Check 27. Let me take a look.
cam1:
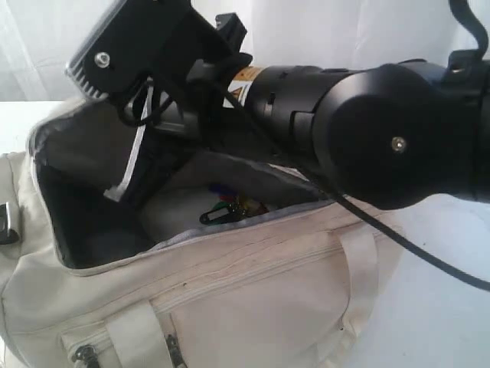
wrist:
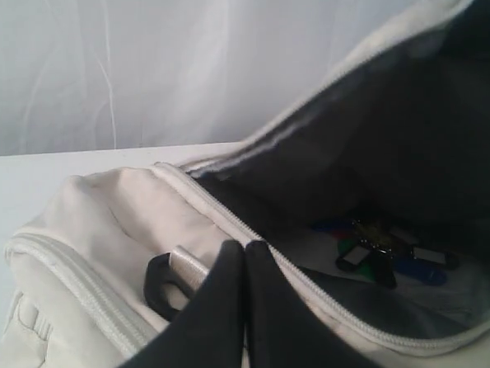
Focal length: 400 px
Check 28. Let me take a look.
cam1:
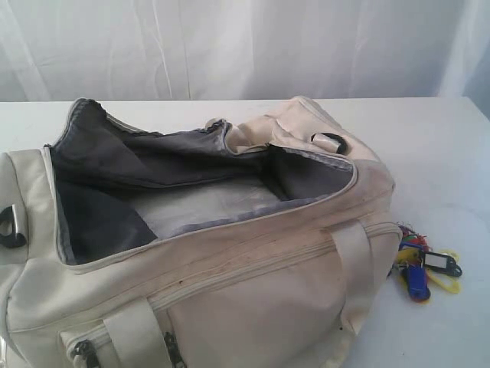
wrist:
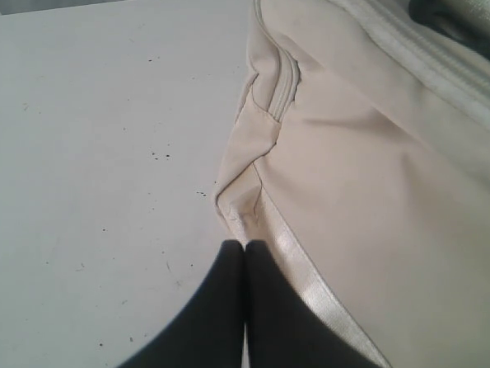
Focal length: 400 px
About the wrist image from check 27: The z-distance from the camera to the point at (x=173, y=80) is 73.6 cm.
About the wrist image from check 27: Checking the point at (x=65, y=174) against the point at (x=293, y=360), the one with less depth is the point at (x=293, y=360).
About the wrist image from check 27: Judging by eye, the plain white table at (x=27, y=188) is 55.5 cm from the camera.
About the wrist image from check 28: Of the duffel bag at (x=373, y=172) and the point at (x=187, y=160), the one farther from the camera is the point at (x=187, y=160).
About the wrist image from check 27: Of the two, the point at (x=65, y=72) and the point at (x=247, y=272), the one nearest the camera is the point at (x=247, y=272).
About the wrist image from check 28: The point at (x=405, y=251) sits 19.5 cm from the camera.
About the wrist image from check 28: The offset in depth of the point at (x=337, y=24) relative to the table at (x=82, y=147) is -24.4 cm.
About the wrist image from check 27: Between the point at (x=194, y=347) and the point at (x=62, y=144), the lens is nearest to the point at (x=194, y=347).
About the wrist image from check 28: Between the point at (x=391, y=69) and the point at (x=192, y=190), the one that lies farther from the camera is the point at (x=192, y=190).
